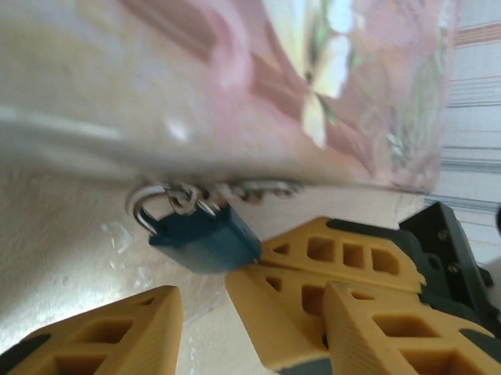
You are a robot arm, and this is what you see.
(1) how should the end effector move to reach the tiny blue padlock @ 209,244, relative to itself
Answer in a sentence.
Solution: For the jaws to reach the tiny blue padlock @ 209,244, they need to travel 11 mm to the left, 21 mm up and 1 mm back.
